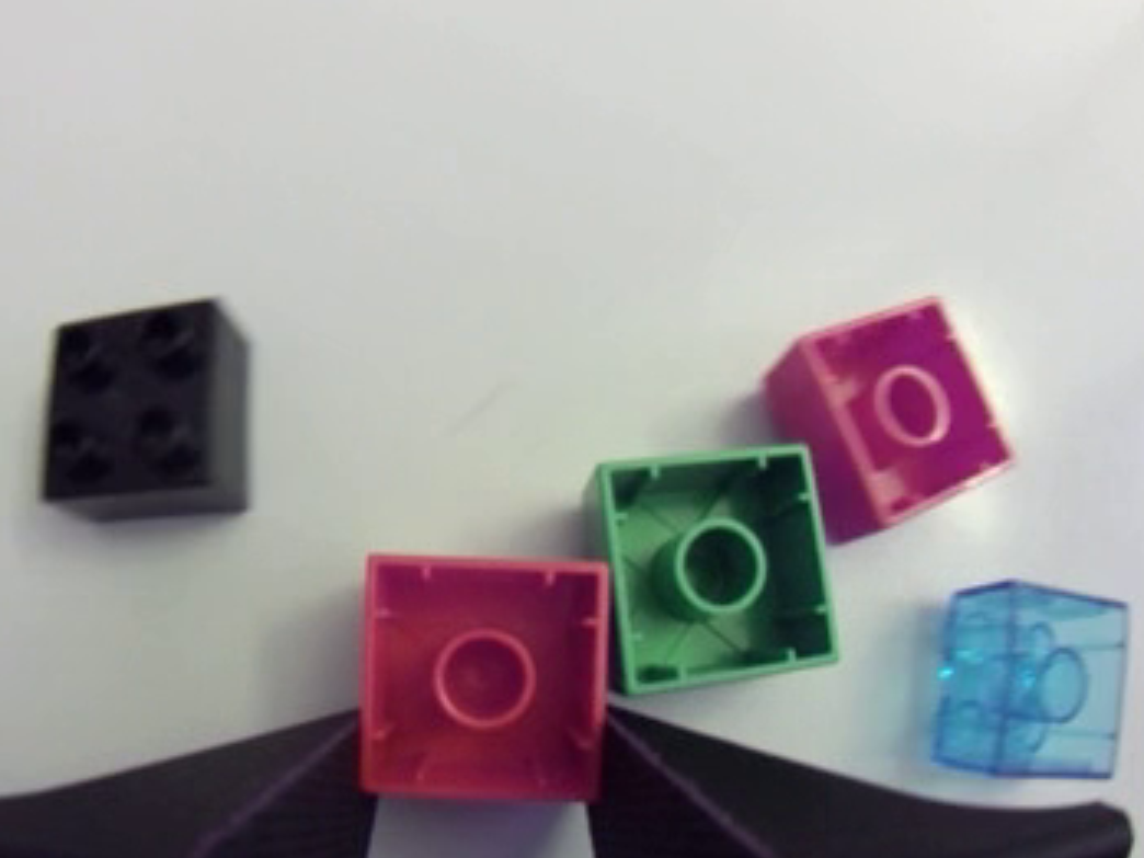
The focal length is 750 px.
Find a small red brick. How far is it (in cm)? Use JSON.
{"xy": [484, 678], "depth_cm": 10.3}
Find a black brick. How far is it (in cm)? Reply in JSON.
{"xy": [152, 412], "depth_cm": 10.4}
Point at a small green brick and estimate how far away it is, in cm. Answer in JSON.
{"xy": [715, 563], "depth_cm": 10.7}
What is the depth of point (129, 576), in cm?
12.0
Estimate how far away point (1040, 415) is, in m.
0.12
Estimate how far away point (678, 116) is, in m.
0.14
